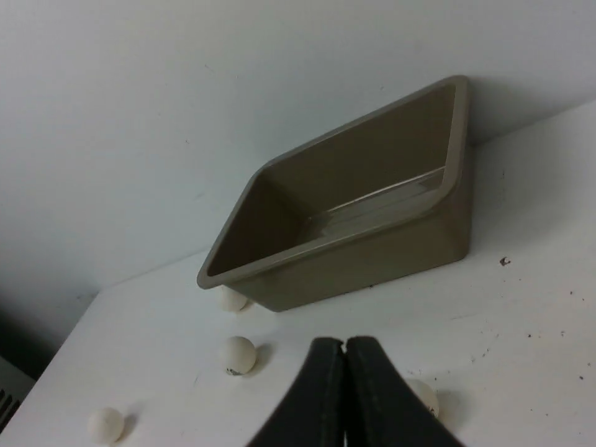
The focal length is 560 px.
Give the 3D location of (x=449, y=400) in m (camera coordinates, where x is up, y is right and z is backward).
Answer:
(-0.132, 0.113, -0.414)

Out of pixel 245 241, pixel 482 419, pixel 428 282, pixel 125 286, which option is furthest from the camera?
pixel 125 286

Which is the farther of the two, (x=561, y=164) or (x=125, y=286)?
(x=125, y=286)

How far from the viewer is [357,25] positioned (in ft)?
1.952

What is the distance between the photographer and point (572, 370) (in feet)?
1.216

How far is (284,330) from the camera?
0.612m

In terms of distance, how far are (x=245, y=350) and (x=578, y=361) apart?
326mm

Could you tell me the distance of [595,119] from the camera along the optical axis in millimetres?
550

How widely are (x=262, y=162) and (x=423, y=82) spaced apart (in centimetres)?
24.3

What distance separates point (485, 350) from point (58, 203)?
2.413 ft

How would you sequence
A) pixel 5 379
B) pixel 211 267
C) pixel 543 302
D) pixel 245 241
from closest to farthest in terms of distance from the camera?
pixel 543 302, pixel 211 267, pixel 245 241, pixel 5 379

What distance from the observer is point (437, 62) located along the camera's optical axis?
1.965 ft

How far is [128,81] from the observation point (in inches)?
28.39

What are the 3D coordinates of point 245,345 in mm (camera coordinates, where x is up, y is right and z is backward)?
(-128, -55, -589)

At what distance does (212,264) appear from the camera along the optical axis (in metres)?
0.622

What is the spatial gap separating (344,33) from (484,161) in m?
0.206

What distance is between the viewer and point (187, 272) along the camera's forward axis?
0.882 metres

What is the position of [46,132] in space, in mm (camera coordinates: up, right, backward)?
(128, -353, -819)

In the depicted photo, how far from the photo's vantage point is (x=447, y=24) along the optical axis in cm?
56.9

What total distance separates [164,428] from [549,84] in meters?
0.549

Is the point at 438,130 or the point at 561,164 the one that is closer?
the point at 561,164

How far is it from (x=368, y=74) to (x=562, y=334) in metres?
0.358

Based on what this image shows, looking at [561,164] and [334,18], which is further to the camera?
[334,18]
